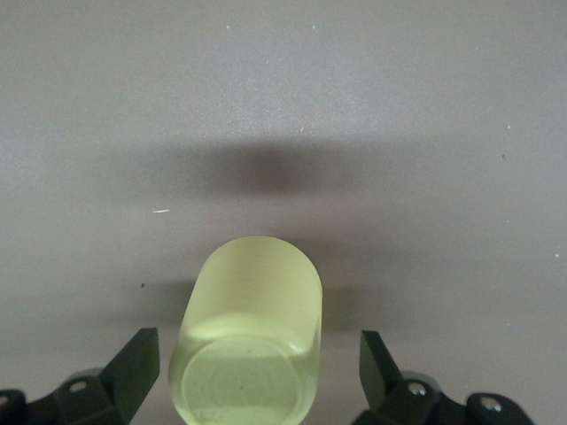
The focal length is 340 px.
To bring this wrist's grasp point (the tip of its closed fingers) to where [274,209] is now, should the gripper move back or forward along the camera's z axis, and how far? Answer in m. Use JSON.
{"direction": "forward", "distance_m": 0.032}

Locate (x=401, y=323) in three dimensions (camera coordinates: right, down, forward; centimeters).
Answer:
(7.1, 6.7, 20.9)

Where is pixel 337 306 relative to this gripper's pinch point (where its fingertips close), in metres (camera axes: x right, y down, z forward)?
(0.042, -0.004, 0.043)

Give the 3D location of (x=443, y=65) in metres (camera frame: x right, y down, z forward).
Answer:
(0.085, -0.080, 0.183)

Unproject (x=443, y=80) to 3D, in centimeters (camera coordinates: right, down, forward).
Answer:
(8.5, -7.3, 18.4)

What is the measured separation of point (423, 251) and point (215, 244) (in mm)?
122

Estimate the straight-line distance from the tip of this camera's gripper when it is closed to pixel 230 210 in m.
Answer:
0.07

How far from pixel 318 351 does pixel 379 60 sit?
0.490ft

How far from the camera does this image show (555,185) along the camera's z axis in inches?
7.65

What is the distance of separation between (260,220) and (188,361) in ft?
0.30

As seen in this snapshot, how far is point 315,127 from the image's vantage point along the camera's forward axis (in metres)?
0.19

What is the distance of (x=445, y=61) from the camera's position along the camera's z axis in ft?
0.60

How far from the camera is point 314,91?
185mm

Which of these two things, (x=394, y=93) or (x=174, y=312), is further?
(x=174, y=312)

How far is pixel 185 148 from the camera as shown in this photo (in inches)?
7.48

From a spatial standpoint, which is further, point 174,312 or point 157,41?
point 174,312

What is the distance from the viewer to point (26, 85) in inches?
7.22

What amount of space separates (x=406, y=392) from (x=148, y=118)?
0.18 meters

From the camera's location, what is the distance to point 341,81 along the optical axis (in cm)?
18.4

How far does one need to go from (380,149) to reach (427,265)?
2.93 inches

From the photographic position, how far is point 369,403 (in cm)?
13.1

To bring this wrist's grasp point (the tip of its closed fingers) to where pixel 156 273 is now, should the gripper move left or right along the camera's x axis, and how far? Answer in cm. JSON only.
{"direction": "left", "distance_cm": 6.6}

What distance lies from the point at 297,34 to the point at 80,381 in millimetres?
179

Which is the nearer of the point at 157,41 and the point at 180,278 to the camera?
the point at 157,41

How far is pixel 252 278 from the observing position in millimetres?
144
